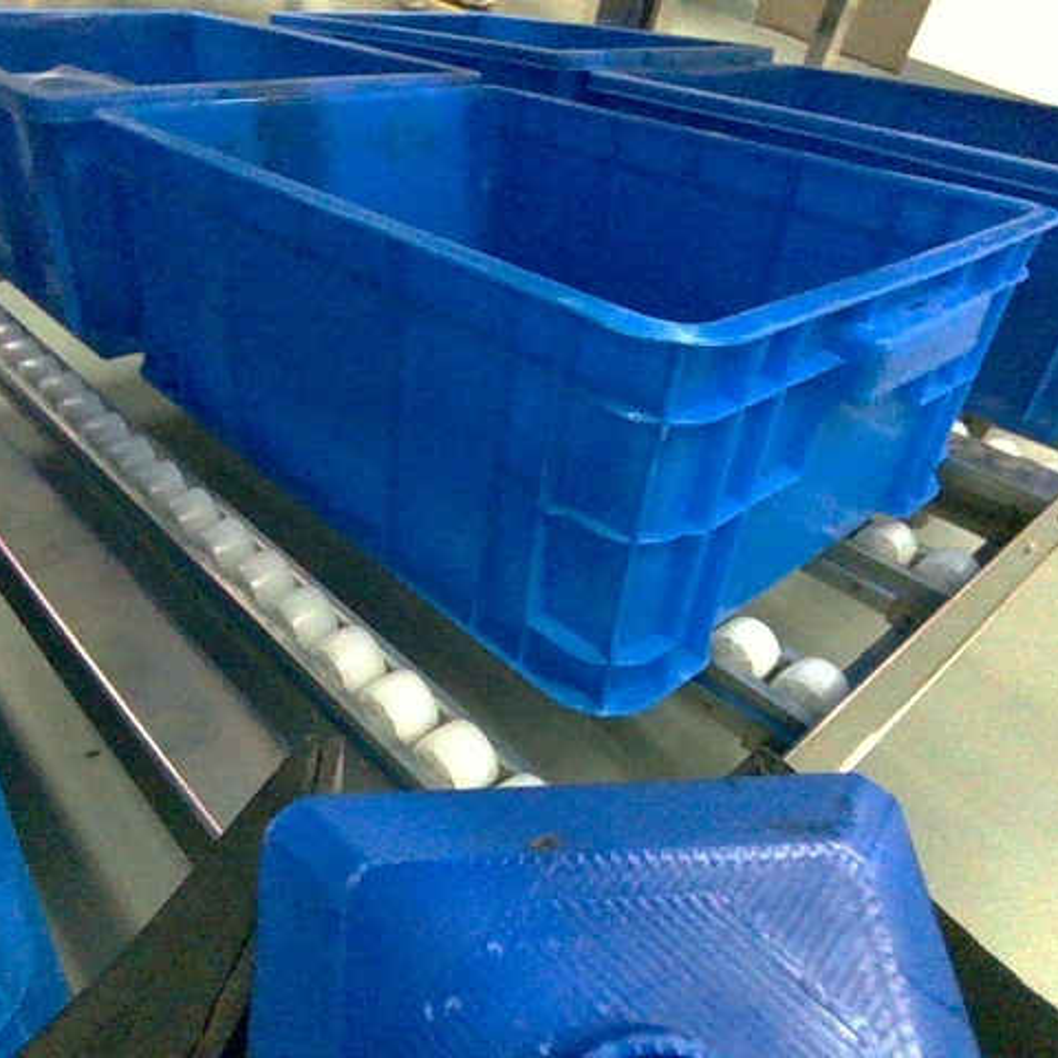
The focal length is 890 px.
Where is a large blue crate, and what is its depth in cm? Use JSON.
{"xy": [580, 358], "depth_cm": 29.2}
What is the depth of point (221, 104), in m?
0.560
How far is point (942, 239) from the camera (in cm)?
49.9
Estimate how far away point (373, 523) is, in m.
0.433
